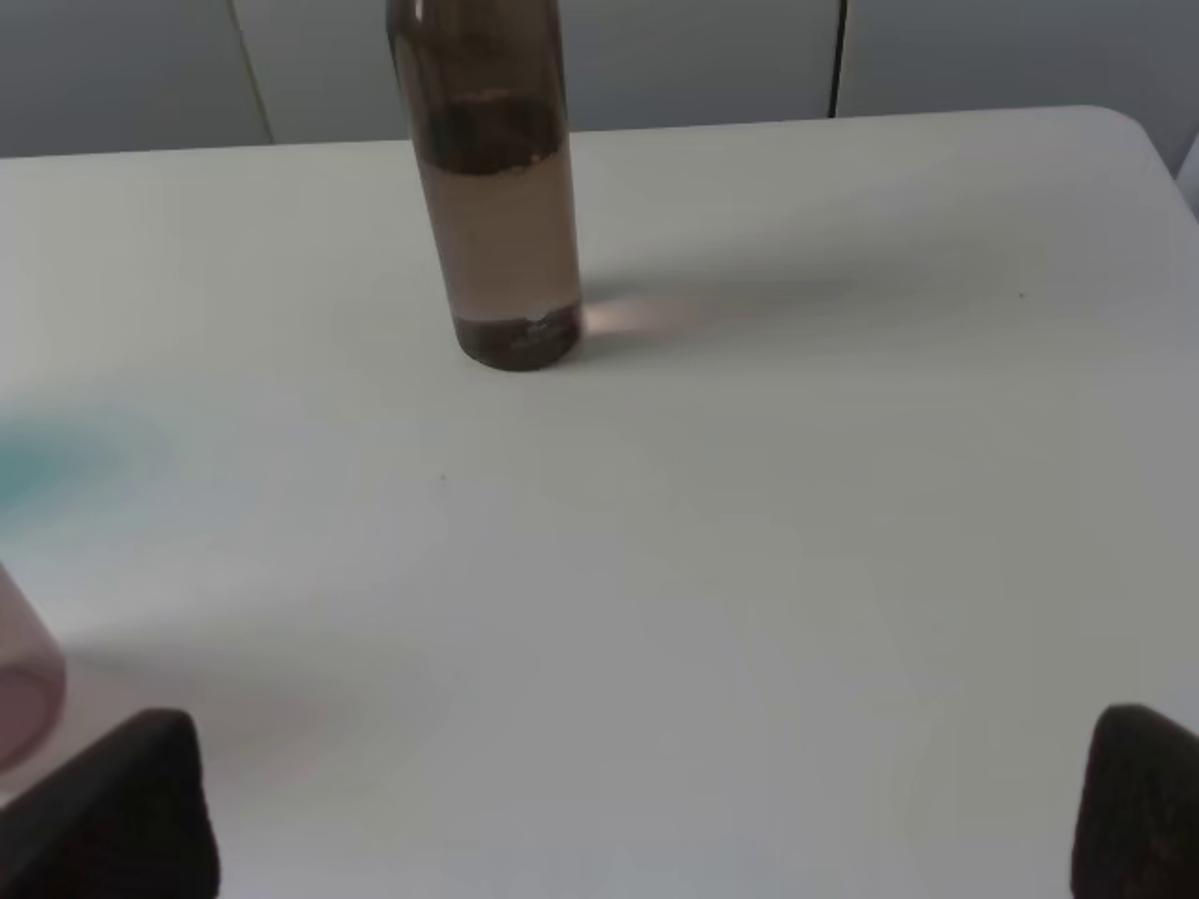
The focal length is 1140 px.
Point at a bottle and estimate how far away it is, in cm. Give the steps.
Position in the image: (491, 208)
Opposite edges: (423, 188), (572, 176)
Size in pixels = √((572 - 423)² + (188 - 176)²) = 149 px
Real size ≈ 6.4 cm
Distance = focal length · real size / size in pixels = 1140 · 6.4 / 149 = 49.0 cm
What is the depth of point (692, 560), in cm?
45.8
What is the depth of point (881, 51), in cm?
77.7
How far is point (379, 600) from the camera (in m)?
0.451
